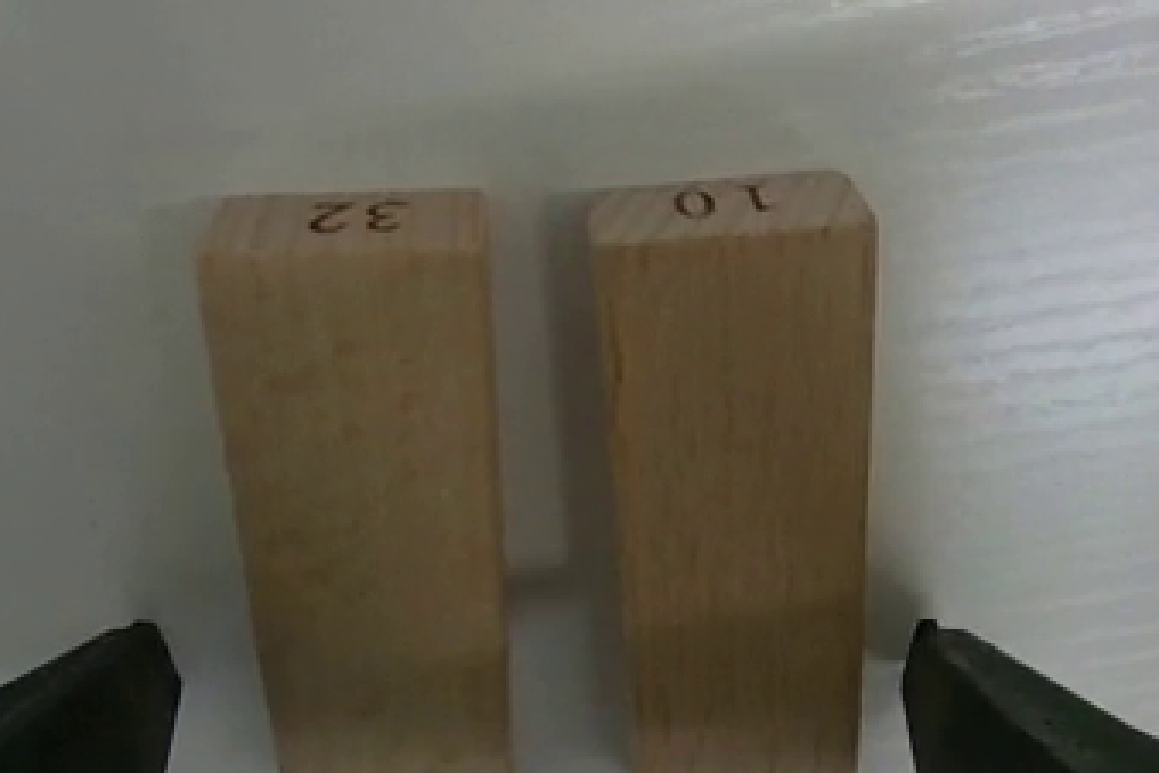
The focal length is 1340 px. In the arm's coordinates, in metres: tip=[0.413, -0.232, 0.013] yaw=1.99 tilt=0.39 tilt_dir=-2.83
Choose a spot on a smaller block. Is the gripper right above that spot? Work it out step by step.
Smaller block: at (733, 285)
Spot straight below the gripper: (529, 639)
Offset right in the picture ≈ 0.019 m
Offset up in the picture ≈ 0.046 m
Picture right, in the arm's axes = (cos(yaw), sin(yaw)) = (cos(1.99), sin(1.99)) = (-0.407, 0.913)
Picture up, in the arm's axes = (-sin(yaw), cos(yaw)) = (-0.913, -0.407)
Move = offset right × picture right + offset up × picture up = 0.019 × (-0.407, 0.913) + 0.046 × (-0.913, -0.407) = (-0.050, -0.001) m
Goal = tip + move = (0.413, -0.232) + (-0.050, -0.001) = (0.363, -0.233) m
Distance to move = √((-0.050)² + (-0.001)²) = 0.050 m
Lined up (within 0.02 m)? 0.050 ≥ 0.02, so no
